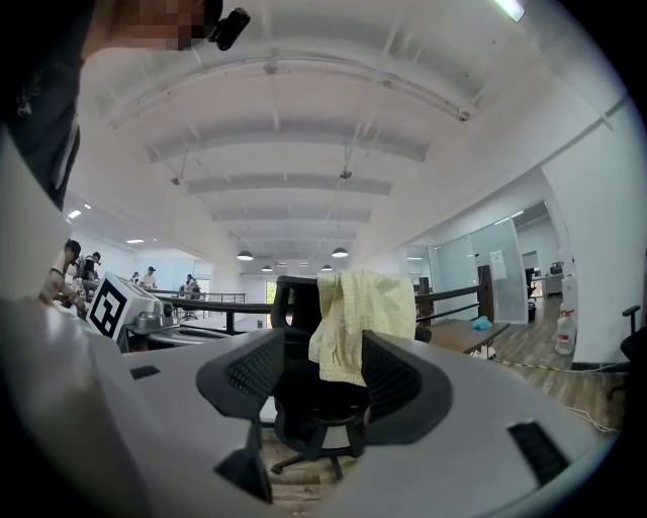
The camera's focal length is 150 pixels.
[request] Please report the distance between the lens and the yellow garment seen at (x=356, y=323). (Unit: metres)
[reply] 0.189 metres
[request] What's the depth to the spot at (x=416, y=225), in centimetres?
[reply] 305.5 centimetres
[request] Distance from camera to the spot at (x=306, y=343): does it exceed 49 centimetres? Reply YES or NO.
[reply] NO
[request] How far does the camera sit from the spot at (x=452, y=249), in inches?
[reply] 142.6 inches
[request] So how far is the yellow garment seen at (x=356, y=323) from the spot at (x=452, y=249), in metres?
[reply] 5.022 metres
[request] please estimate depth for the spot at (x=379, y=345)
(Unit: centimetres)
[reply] 8.4 centimetres
